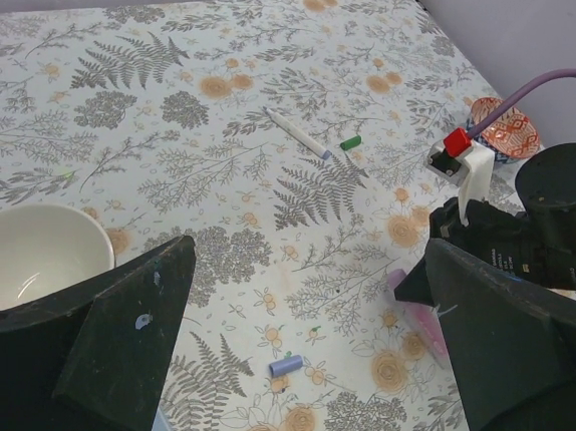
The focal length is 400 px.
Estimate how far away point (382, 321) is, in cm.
43.0
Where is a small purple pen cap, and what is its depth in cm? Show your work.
Pixel: (291, 364)
Edges: (270, 371), (302, 361)
Size in the image = sqrt((302 - 270)^2 + (371 - 361)^2) = 34 px
True size ≈ 3.2 cm
Depth = focal length * true size / size in the image = 400 * 3.2 / 34 = 37.6 cm
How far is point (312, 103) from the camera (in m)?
0.57
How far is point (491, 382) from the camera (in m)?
0.10
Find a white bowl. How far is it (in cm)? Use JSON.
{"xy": [54, 247], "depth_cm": 32.9}
